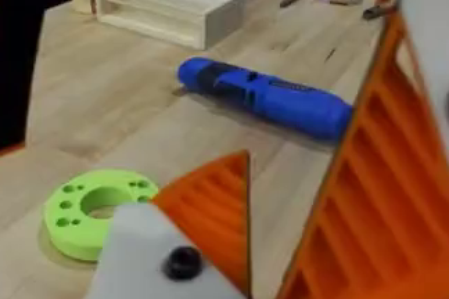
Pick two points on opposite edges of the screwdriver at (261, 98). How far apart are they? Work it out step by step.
Actual span ~ 4.5 cm
Edge pixels: (255, 115), (270, 75)
Span in the image = sqrt((270 - 255)**2 + (115 - 75)**2) = 43 px
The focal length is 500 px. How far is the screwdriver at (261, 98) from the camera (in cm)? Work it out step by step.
Distance from the camera = focal length * actual span / span in the image = 500 * 4.5 / 43 = 52.3 cm
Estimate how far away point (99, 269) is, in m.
0.11
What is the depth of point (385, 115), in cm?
11.4
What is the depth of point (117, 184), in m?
0.40
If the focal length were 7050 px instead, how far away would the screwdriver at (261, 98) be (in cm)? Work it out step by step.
Distance from the camera = focal length * actual span / span in the image = 7050 * 4.5 / 43 = 737.8 cm
